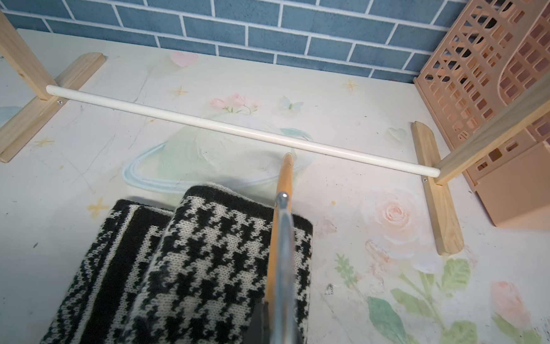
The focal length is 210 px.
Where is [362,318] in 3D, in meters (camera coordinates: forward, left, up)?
(0.218, -0.094, -0.147)

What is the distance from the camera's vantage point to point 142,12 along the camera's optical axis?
0.414 m

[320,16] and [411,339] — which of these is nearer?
[411,339]

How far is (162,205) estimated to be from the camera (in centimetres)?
25.1

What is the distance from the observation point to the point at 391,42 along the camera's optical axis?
45.3 cm

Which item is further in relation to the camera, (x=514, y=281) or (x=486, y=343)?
(x=514, y=281)

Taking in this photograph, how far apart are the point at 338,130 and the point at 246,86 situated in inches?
7.36

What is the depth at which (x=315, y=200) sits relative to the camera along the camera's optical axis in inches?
11.29

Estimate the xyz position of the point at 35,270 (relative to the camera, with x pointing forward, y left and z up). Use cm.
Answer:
(19.9, 23.8, -9.1)

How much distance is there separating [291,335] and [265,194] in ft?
0.701

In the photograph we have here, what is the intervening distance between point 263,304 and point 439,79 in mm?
525

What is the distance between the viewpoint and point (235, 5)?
0.404 m

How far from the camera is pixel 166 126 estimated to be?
321 mm

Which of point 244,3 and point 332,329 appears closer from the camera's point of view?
point 332,329

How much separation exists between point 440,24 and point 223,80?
42.4cm

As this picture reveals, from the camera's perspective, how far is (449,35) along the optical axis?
41.6cm

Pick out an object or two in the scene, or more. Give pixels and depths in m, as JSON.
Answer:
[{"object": "scarf", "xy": [206, 245], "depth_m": 0.197}]

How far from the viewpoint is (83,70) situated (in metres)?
0.357
